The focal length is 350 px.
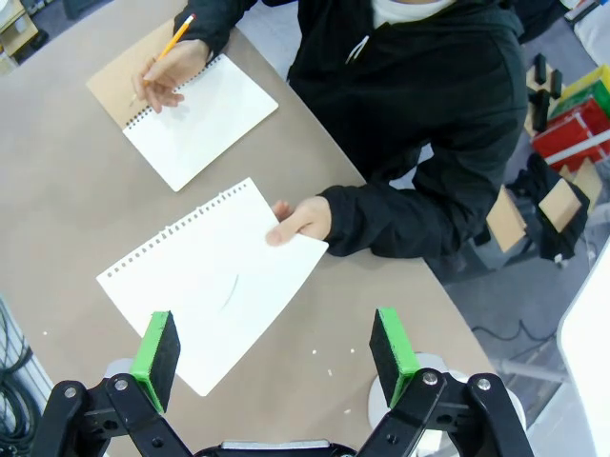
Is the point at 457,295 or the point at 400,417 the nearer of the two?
the point at 400,417

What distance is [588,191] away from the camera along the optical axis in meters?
1.361

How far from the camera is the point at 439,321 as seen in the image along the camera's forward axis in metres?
0.519

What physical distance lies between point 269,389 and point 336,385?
10.0cm

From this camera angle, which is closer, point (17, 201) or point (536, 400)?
point (17, 201)

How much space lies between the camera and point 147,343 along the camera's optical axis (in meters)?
0.109

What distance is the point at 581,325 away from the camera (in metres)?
0.582

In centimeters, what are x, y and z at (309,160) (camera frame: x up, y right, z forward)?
(11.5, 0.5, 51.9)

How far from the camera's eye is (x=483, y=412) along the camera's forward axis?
0.079 metres

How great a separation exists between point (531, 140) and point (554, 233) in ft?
2.974

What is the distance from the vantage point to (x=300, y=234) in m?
0.403

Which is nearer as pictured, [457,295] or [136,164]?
[136,164]

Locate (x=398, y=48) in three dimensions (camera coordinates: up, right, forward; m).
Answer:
(0.249, 0.123, 0.400)

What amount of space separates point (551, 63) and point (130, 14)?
107.04 inches

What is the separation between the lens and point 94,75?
0.478 metres

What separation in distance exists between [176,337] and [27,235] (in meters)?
0.495

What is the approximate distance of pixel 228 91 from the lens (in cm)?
50.9

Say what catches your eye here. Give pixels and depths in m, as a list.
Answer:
- notebook (195, 118): 0.495 m
